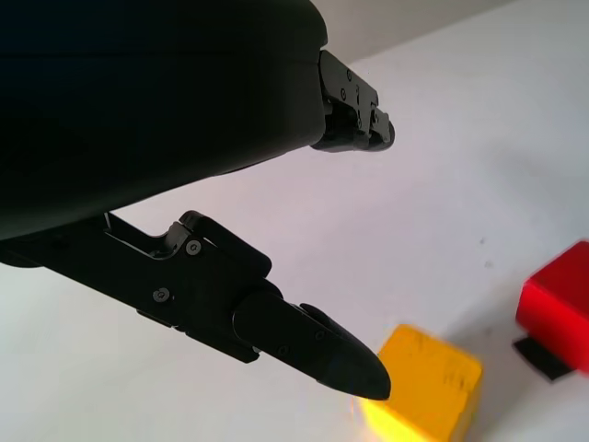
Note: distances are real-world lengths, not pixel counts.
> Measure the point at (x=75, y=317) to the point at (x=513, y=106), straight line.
55.1 cm.
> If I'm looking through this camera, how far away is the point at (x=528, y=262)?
26.1 cm.
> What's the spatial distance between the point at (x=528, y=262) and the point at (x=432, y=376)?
14.1 cm.
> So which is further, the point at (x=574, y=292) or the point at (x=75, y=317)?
The point at (x=75, y=317).
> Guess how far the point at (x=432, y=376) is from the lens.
17.7 cm.
